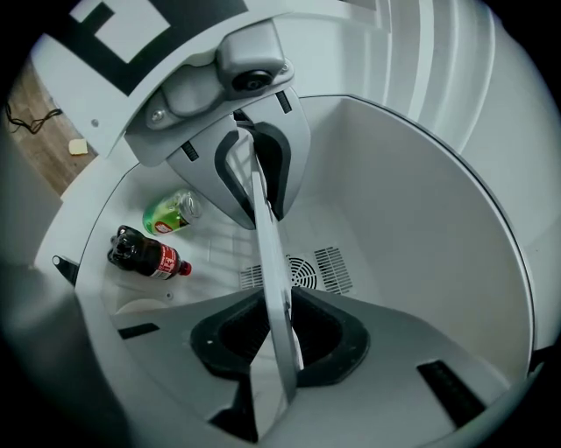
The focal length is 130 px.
Depth estimate for the green bottle seen at x=171, y=213, please. Measure in cm. Answer in a sentence.
The estimated depth of the green bottle seen at x=171, y=213 from the camera is 17.4 cm.
Check whether the distance from the camera to pixel x=264, y=213 is below 7 cm.
no
Which of pixel x=358, y=247 and pixel x=252, y=249 is at the front, depth-wise? Answer in a sentence.
In the comparison between pixel x=358, y=247 and pixel x=252, y=249, the closer to the camera is pixel x=358, y=247.
Compute the norm of the vector from the green bottle seen at x=171, y=213 to pixel x=366, y=276. Measure in cm. Answer in a sentence.
The estimated distance from pixel x=366, y=276 to the green bottle seen at x=171, y=213 is 34.4 cm.
Looking at this photo, is pixel x=358, y=259 or pixel x=307, y=113 farther from where the picture was taken? Answer in a sentence.
Between pixel x=358, y=259 and pixel x=307, y=113, the one lying at greater depth is pixel x=358, y=259.
